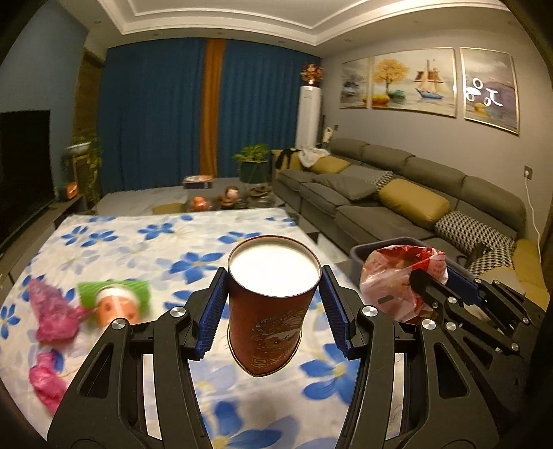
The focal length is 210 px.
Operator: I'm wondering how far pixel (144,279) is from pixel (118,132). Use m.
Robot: Roughly 3.236 m in a straight line.
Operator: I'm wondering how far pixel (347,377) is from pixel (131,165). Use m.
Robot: Roughly 3.476 m in a straight line.
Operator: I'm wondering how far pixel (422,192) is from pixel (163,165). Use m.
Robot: Roughly 3.294 m in a straight line.
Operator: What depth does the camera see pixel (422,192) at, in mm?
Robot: 1410 mm.
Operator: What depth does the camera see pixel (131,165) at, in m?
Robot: The camera is 2.620 m from pixel (131,165).
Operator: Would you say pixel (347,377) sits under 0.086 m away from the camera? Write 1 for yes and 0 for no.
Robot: 0
